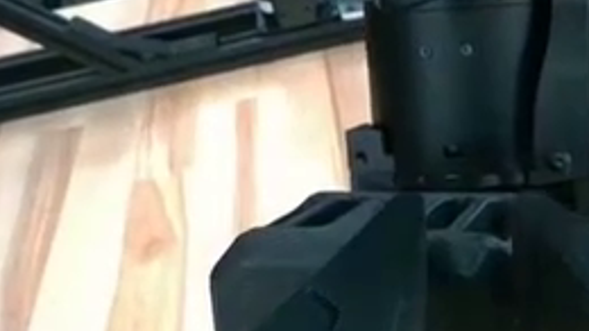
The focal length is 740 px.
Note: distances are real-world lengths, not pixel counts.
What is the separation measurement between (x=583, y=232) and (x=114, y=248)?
40.3 centimetres

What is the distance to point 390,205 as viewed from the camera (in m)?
0.102

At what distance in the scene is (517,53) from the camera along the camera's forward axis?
0.152 meters

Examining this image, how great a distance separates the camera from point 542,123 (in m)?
0.151

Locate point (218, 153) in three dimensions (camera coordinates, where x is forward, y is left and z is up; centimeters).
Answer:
(51.2, 4.9, 0.9)

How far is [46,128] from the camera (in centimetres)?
58.7

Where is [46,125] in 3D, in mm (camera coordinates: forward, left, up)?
(589, 183, 31)

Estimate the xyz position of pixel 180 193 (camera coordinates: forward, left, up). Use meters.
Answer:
(0.489, 0.070, -0.017)

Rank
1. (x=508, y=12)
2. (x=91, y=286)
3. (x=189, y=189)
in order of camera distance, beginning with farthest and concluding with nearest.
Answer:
(x=189, y=189)
(x=91, y=286)
(x=508, y=12)

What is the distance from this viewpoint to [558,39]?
0.148 meters

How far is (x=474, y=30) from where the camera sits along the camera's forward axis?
15.3 centimetres

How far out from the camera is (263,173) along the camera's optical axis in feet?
1.592

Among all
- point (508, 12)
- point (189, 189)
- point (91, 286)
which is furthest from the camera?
point (189, 189)

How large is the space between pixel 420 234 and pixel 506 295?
24mm

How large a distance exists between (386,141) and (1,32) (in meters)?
0.637

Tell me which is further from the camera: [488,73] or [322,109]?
[322,109]

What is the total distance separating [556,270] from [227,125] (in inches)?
18.09

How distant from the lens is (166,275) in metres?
0.436

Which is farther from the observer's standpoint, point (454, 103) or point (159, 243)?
point (159, 243)

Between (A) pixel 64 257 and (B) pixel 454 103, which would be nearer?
(B) pixel 454 103

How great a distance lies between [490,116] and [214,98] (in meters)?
0.424

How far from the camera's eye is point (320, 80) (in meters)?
0.553

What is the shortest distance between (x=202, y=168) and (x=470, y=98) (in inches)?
14.15
